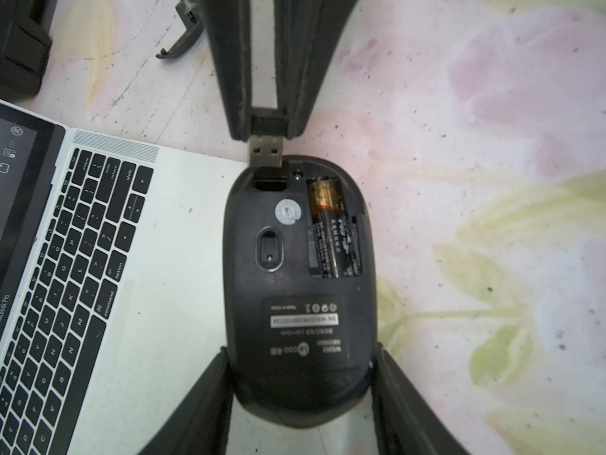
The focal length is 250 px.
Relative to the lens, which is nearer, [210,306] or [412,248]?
[412,248]

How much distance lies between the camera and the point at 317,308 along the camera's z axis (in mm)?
86

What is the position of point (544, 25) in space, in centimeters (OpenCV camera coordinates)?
(10.3, -8.1, 10.7)

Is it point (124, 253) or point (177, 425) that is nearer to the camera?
point (177, 425)

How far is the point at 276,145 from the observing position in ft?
0.295

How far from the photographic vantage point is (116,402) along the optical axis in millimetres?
154

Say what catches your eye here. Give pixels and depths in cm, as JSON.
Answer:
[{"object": "black mouse", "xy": [296, 315], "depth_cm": 8.5}, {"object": "battery", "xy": [330, 228], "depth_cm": 9.3}, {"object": "laptop", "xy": [178, 256], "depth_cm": 15.1}]

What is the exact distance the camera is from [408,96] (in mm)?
124

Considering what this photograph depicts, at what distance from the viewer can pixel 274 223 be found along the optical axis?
3.68 inches

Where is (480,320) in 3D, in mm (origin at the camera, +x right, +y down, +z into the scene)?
(70, 34, 102)

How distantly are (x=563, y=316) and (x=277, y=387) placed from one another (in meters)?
0.104

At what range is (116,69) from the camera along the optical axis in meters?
0.219

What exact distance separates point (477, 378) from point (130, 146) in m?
0.235

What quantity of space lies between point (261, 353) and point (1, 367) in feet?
0.864

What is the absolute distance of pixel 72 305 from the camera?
0.595 ft

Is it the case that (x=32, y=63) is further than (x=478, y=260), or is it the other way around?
(x=32, y=63)

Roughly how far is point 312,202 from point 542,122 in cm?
9.9

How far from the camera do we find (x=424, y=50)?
0.407 ft
